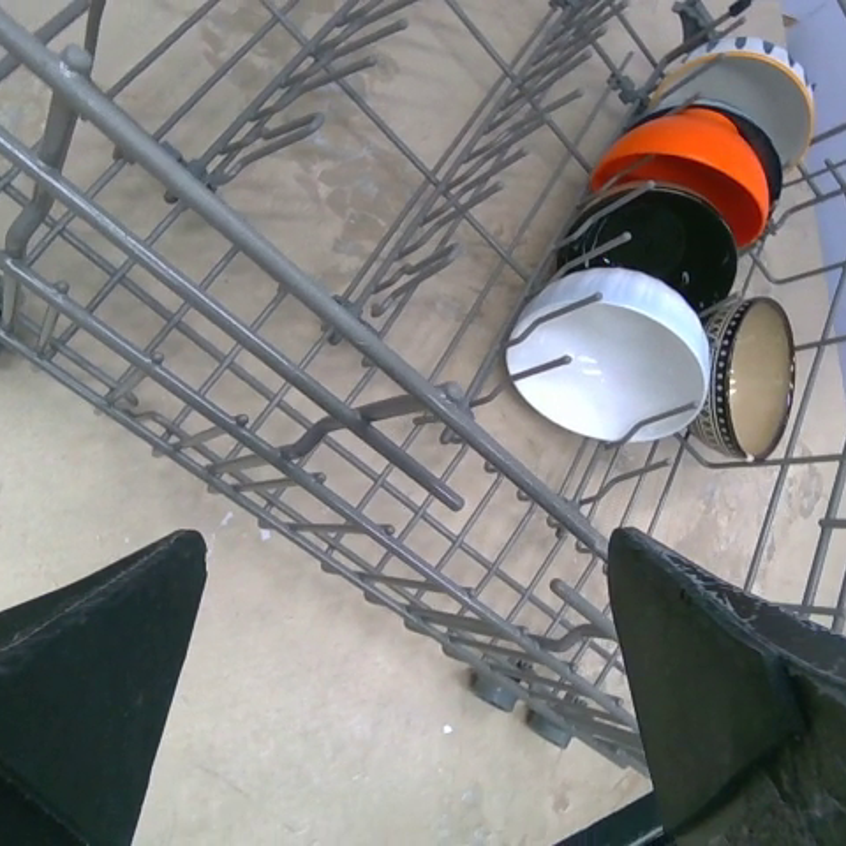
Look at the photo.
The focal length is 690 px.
Estimate the white bowl seen at (635, 344)'s real width, not how big it looks in the image. In cm, please. Tell me briefly.
Around 12.0 cm across.
what is distance between the rack seen at (385, 448) and the white bowl seen at (635, 344)
In cm, please. Tell me briefly.
They're about 25.2 cm apart.
Now find how far the cream-lined bowl seen at (744, 415) is from the orange bowl seen at (693, 148). In cm, please. Tell me briefly.
I get 17.2 cm.
Which is farther from the spot the photo was taken from, the white bowl seen at (635, 344) or the rack seen at (385, 448)? Tell me briefly.
The white bowl lies farther out.
